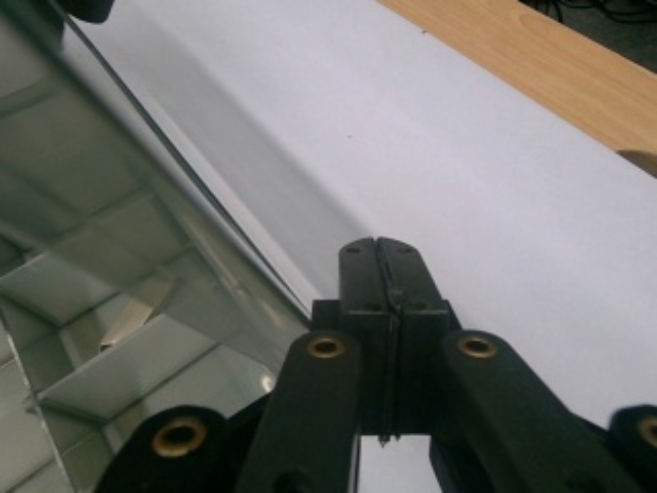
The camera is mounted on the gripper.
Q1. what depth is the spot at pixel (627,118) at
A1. Around 25.9 centimetres.

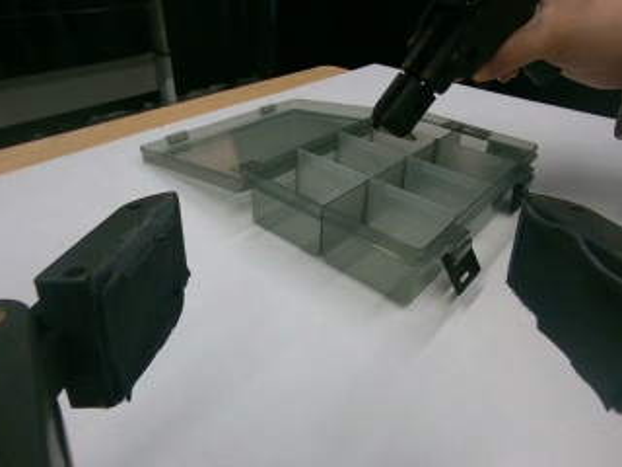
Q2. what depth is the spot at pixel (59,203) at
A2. Around 31.3 centimetres.

